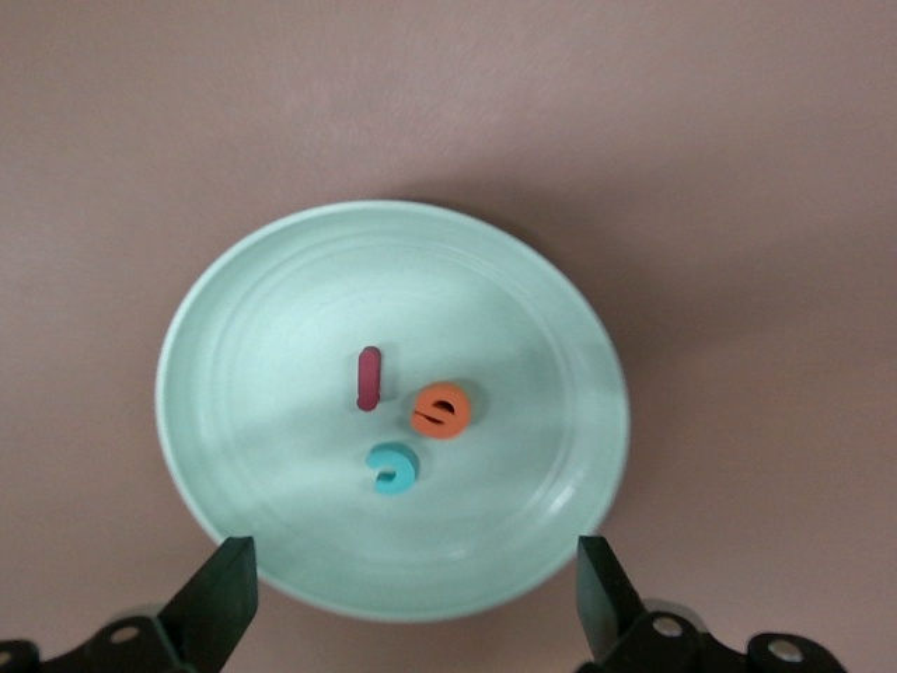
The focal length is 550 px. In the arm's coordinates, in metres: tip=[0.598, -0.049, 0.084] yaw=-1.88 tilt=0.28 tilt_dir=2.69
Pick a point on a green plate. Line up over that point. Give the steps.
Green plate: pixel (266, 435)
Going straight down, the gripper lands at: (435, 425)
Gap right in the picture ≈ -0.076 m
Gap up in the picture ≈ -0.009 m
Picture right, in the arm's axes = (cos(yaw), sin(yaw)) = (cos(-1.88), sin(-1.88)) = (-0.304, -0.953)
Picture up, in the arm's axes = (-sin(yaw), cos(yaw)) = (0.953, -0.304)
Move = gap right * picture right + gap up * picture up = -0.076 * (-0.304, -0.953) + (-0.009) * (0.953, -0.304) = (0.015, 0.075) m
Target = tip + move = (0.598, -0.049) + (0.015, 0.075) = (0.613, 0.026) m
Distance to move = sqrt(0.015^2 + 0.075^2) = 0.076 m
Lined up to begin with (within 0.02 m)? 0.076 >= 0.02, so no
